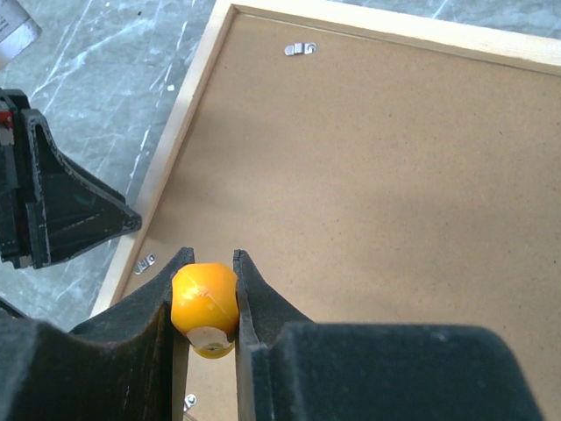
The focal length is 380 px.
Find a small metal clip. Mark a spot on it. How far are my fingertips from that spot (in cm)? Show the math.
Where the fingertips would meet: at (214, 256), depth ~ 14.9 cm
Small metal clip: at (300, 48), depth ~ 28.0 cm
Ahead = object depth - fingertip depth = 28.0 - 14.9 = 13.1 cm
Right of the fingertips ~ 5.9 cm
Down from the fingertips ~ -13.7 cm
Straight-line distance = sqrt(ahead**2 + right**2 + down**2) = sqrt(13.1**2 + 5.9**2 + (-13.7)**2) = 19.9 cm
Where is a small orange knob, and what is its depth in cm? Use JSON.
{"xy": [204, 311], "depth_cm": 8.9}
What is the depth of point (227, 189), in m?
0.297
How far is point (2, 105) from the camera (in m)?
0.218
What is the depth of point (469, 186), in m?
0.228
